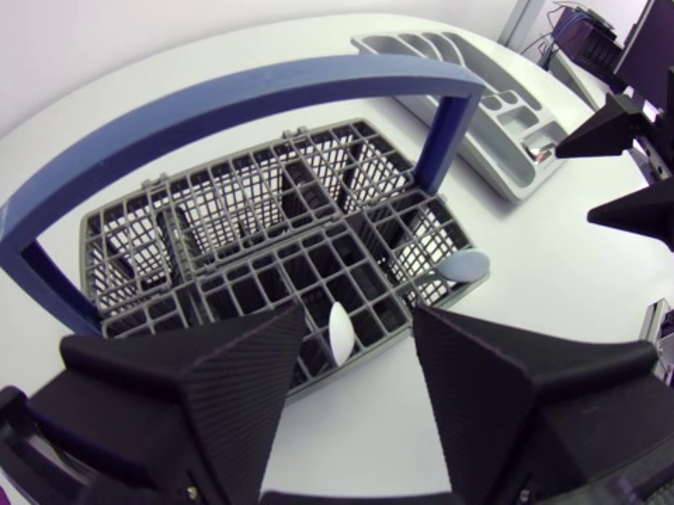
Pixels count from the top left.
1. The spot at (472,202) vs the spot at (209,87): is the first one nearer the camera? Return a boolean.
False
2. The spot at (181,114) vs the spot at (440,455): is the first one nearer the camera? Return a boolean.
True
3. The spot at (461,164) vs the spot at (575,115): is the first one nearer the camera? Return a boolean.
True
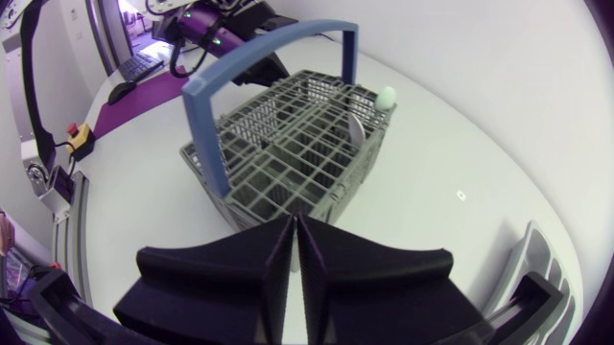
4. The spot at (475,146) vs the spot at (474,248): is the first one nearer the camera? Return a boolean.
False
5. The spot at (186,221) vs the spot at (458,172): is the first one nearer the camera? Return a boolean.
True
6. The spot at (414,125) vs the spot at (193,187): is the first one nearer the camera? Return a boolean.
False
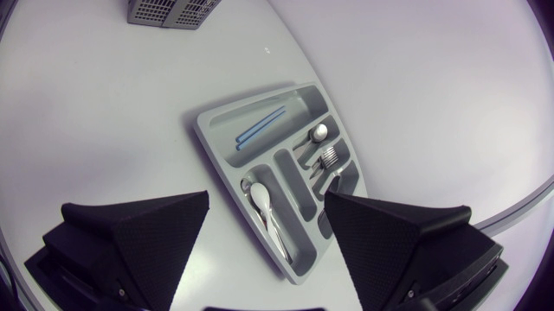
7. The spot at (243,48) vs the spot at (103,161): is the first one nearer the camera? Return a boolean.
False
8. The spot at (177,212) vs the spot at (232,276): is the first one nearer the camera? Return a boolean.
True
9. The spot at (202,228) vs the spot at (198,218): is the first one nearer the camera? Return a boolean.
False
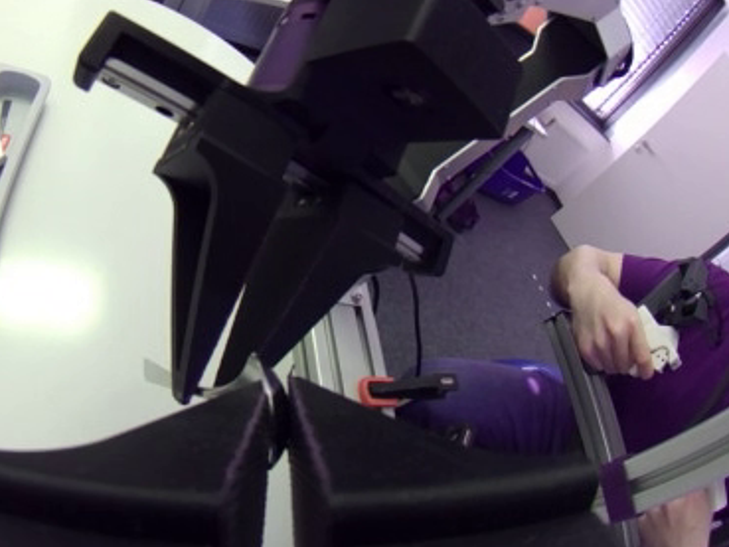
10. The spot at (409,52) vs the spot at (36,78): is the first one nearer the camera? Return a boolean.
True
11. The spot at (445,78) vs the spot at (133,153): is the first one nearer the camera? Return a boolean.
True
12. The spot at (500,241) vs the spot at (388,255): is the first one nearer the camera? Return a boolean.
False
